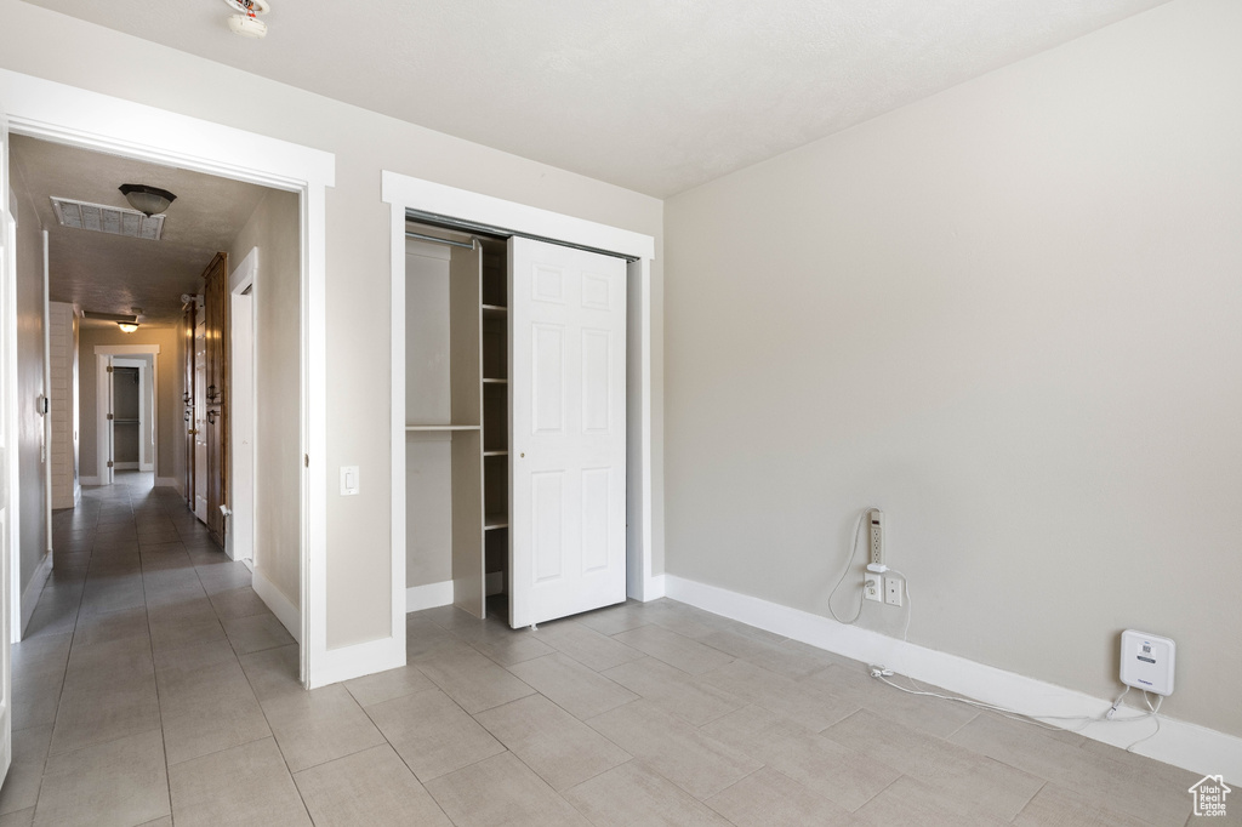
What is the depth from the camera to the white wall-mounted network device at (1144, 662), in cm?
227.7
